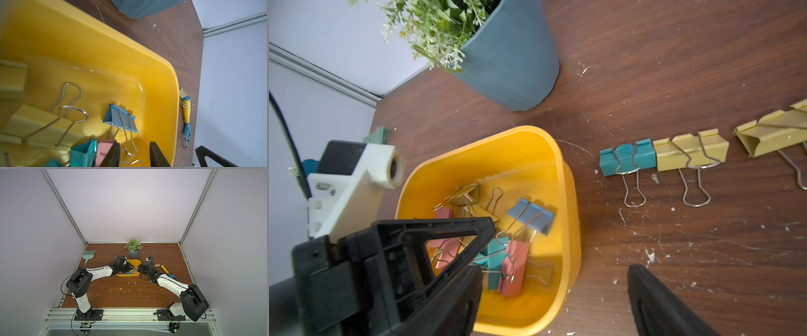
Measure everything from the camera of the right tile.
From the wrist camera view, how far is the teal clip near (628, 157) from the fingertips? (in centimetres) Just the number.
14
